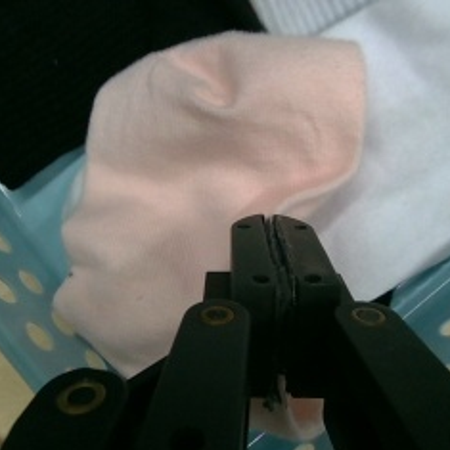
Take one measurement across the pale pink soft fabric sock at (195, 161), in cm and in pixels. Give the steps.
True size ≈ 10.4 cm
Edges: (56, 295), (324, 38)
Size in pixels = √((324 - 56)² + (295 - 38)²) = 371 px
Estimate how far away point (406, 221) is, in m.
0.13
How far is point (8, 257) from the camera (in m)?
0.12
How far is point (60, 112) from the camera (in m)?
0.13
